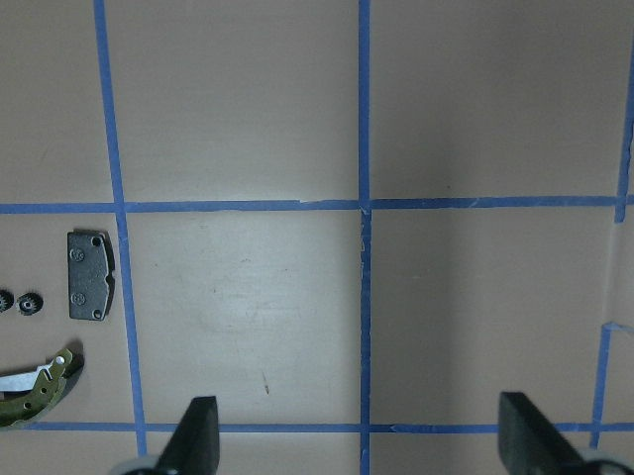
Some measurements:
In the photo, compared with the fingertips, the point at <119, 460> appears lower.
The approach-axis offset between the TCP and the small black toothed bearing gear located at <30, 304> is 30.1 cm.
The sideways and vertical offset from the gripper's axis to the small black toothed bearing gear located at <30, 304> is 31.0 cm to the left and 4.3 cm down.
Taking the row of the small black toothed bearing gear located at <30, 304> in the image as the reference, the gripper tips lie below it.
